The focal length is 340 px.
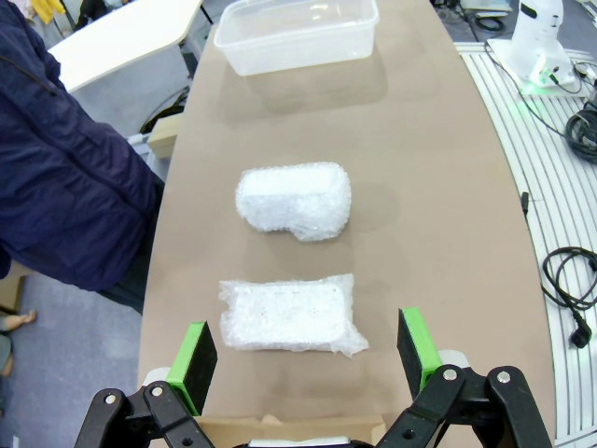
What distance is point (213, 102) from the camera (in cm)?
66.2

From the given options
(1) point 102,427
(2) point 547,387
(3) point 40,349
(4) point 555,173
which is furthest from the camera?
(3) point 40,349

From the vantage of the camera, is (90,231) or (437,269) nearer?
(437,269)

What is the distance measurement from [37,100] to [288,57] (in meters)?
0.476

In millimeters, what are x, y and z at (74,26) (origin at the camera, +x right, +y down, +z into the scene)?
(-3080, -2749, 3236)

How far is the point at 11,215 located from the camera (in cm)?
39.1

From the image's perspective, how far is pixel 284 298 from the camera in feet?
1.327

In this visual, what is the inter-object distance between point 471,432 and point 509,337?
0.134 metres

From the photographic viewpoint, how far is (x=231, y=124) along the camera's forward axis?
0.622 meters

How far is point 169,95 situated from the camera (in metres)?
2.189

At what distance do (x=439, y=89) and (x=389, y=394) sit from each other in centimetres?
52.8

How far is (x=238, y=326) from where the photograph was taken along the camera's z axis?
0.398 m

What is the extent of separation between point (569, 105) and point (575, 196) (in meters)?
0.299

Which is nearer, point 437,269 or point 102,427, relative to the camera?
point 102,427

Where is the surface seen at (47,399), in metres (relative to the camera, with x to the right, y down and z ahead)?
(-1.526, 1.021, 1.427)

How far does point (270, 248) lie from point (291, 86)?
1.127 ft

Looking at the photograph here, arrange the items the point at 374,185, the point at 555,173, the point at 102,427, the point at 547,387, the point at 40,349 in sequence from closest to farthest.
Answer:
the point at 102,427 → the point at 547,387 → the point at 374,185 → the point at 555,173 → the point at 40,349

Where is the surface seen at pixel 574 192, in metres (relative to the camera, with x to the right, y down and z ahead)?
(0.590, -0.080, 0.561)

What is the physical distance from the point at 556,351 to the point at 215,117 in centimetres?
78.7

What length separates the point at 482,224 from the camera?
0.446 m

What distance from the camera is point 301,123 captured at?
0.586 metres

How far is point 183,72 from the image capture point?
2.277m

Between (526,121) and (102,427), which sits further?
(526,121)
